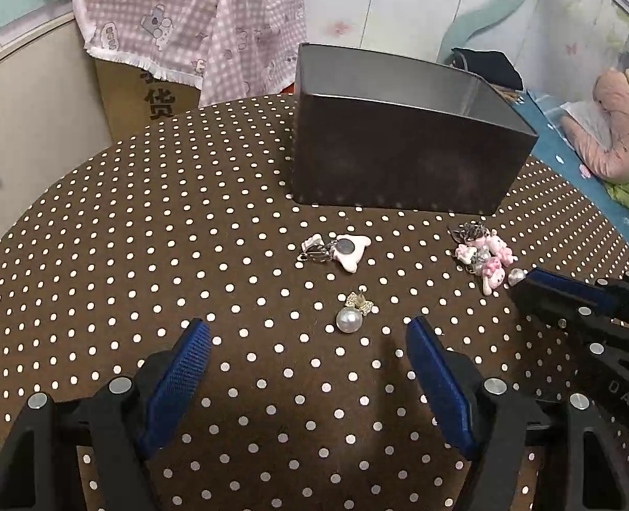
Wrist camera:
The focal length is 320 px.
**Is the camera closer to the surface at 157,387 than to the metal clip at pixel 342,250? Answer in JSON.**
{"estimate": true}

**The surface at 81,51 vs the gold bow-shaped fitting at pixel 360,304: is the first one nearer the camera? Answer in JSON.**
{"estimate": false}

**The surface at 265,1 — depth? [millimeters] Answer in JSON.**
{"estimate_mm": 739}

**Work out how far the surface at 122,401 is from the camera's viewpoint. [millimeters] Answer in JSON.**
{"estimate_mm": 63}

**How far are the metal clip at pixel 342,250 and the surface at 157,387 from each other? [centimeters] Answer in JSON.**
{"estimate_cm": 10.7}

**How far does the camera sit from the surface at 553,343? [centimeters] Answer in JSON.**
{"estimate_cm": 14.1}

